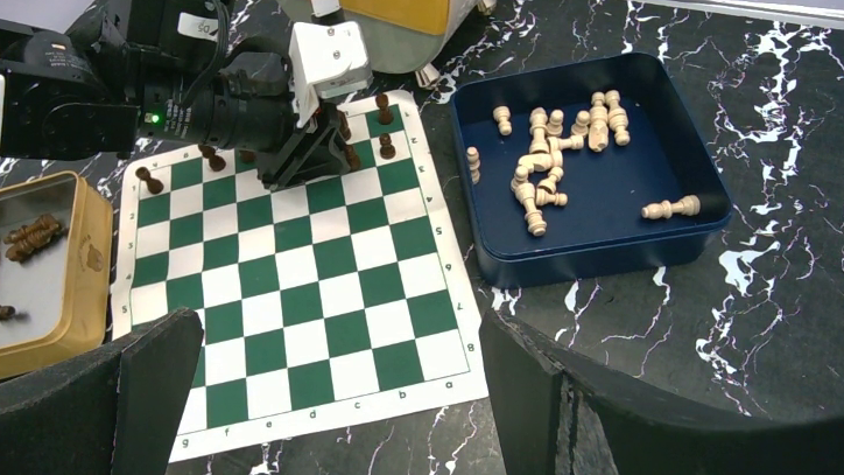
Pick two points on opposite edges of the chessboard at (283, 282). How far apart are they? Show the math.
Physical size: about 33.1 cm
Edges: (113, 325), (455, 240)
Size in pixels = sqrt((455 - 113)^2 + (325 - 240)^2) = 352 px
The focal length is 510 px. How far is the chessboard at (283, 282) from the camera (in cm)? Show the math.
Depth = focal length * physical size / size in pixels = 510 * 33.1 / 352 = 48.0 cm
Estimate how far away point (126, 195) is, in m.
0.552
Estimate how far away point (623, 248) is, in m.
0.377
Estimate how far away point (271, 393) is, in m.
0.422
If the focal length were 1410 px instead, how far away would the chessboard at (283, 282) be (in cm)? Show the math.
Depth = focal length * physical size / size in pixels = 1410 * 33.1 / 352 = 132.6 cm
